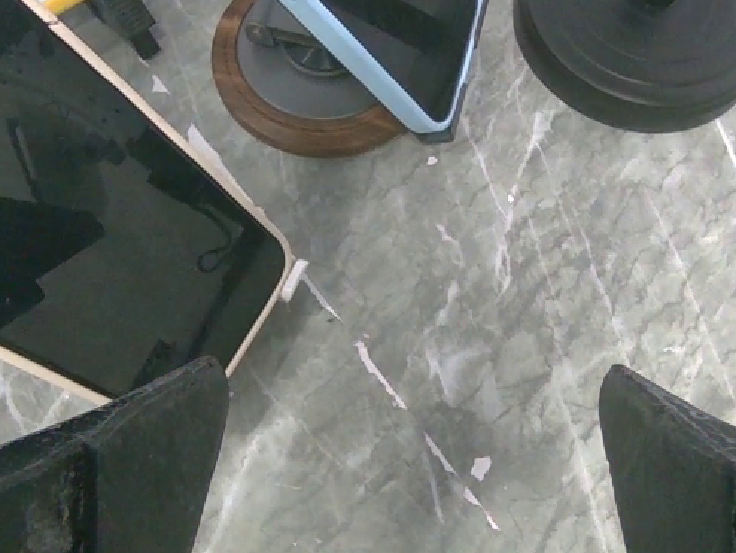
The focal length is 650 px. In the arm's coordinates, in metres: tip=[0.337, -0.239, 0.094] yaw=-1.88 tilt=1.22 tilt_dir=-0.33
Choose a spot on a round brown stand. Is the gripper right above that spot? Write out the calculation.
Round brown stand: at (292, 96)
Where the gripper would land: (407, 424)
Gap right in the image ≈ -0.050 m
Gap up in the image ≈ 0.126 m
Image right, in the arm's axes = (cos(yaw), sin(yaw)) = (cos(-1.88), sin(-1.88)) = (-0.304, -0.953)
Image up, in the arm's axes = (-sin(yaw), cos(yaw)) = (0.953, -0.304)
Move = gap right × image right + gap up × image up = -0.050 × (-0.304, -0.953) + 0.126 × (0.953, -0.304) = (0.135, 0.009) m
New position = tip + move = (0.337, -0.239) + (0.135, 0.009) = (0.472, -0.230) m
Distance to move = √(0.135² + 0.009²) = 0.135 m
Lined up (within 0.02 m)? 0.135 ≥ 0.02, so no
